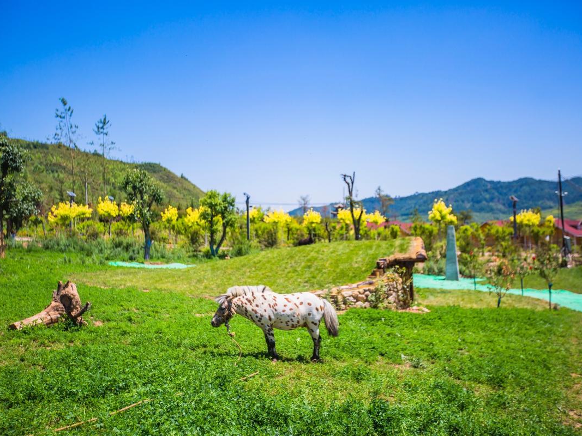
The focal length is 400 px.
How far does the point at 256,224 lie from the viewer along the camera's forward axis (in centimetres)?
3707

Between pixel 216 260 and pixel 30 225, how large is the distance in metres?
17.9

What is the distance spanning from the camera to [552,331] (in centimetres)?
1190

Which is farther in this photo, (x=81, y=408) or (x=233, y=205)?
(x=233, y=205)

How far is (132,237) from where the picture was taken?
88.1ft

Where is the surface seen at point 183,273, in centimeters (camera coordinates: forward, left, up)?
(1824, 488, -254)

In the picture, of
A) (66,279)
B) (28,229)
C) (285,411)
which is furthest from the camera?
(28,229)

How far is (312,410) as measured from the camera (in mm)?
5477

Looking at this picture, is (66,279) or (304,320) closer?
(304,320)

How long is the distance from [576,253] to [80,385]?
47.6m

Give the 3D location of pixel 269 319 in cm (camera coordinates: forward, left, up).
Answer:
(707, 38, -179)

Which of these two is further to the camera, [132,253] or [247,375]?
[132,253]

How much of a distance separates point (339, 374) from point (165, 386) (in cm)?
290

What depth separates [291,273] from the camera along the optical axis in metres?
18.7

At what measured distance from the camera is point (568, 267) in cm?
3112

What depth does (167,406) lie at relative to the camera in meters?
5.29

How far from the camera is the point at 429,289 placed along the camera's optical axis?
19534mm

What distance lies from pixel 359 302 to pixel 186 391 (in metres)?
8.49

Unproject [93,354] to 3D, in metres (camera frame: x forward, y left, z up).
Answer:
(7.36, 3.59, -2.49)

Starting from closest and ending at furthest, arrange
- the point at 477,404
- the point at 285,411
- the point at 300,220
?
the point at 285,411 → the point at 477,404 → the point at 300,220

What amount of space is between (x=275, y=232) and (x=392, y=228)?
10.2 meters

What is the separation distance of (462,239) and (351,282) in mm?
23159

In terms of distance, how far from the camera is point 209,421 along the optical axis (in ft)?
16.6
